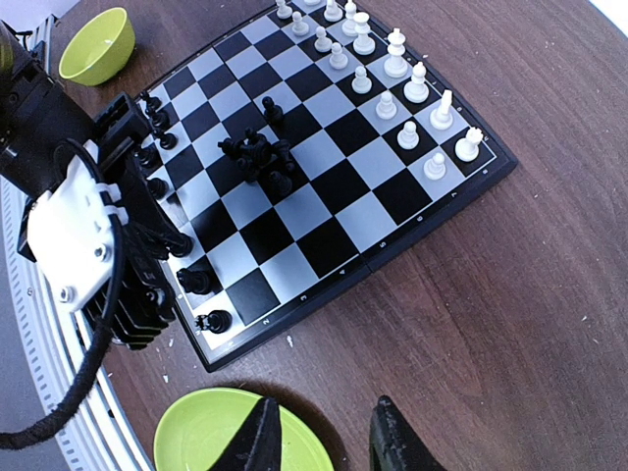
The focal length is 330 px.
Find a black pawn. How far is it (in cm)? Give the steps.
Pixel: (273, 113)
Endpoints: (271, 98), (275, 124)
Size in pixels = sqrt((275 - 271)**2 + (124 - 98)**2) = 26 px
True size ~ 2.1 cm
Distance = focal length * true size / size in pixels = 330 * 2.1 / 26 = 26.7 cm
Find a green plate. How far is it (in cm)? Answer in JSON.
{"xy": [201, 422], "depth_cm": 22.3}
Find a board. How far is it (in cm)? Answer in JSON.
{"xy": [278, 257], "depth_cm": 23.3}
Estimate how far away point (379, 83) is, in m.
0.250
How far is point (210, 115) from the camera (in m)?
0.270
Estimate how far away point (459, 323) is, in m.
0.218
